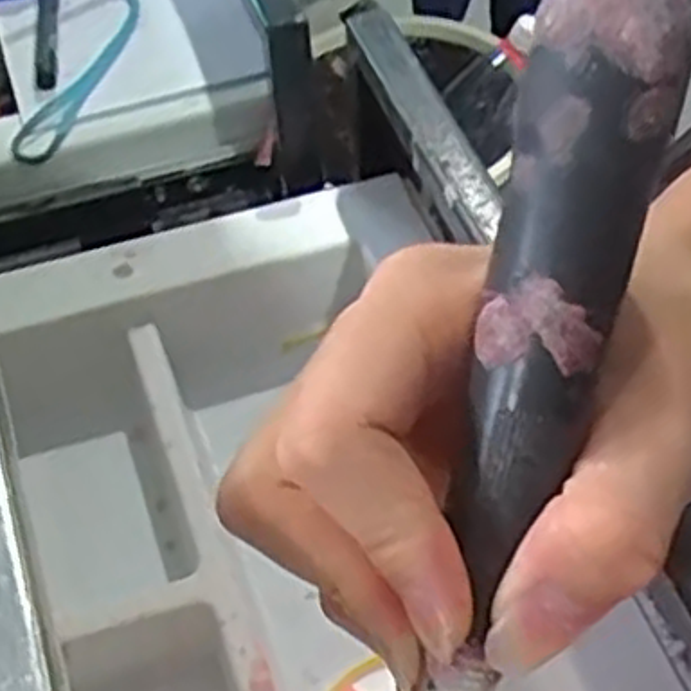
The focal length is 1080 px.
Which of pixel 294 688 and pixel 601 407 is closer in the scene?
pixel 601 407

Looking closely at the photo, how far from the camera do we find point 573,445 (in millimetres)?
194

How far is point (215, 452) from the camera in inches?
15.47

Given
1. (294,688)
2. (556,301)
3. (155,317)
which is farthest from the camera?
(155,317)

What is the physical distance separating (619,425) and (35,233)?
29.0cm

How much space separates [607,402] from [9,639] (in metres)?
0.11

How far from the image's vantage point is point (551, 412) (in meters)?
0.19

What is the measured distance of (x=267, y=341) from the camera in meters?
0.41

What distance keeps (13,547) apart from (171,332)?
0.24 m

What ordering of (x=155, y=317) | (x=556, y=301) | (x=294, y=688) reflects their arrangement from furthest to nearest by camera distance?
(x=155, y=317) → (x=294, y=688) → (x=556, y=301)

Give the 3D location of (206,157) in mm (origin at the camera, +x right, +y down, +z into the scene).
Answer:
(-56, -74, 450)

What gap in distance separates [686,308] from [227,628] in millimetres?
158

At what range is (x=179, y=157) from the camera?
0.45m

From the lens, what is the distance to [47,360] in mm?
380

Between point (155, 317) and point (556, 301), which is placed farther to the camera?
point (155, 317)

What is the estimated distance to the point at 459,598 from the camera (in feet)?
0.60

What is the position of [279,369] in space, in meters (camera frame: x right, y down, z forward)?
(-0.025, 0.010, 0.406)

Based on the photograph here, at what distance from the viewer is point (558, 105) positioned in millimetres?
187

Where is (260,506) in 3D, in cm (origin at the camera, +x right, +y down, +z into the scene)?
(-1.6, 3.1, 20.4)

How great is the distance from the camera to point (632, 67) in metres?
0.18

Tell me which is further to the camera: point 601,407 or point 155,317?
point 155,317

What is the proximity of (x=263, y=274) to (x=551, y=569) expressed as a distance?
0.757 ft
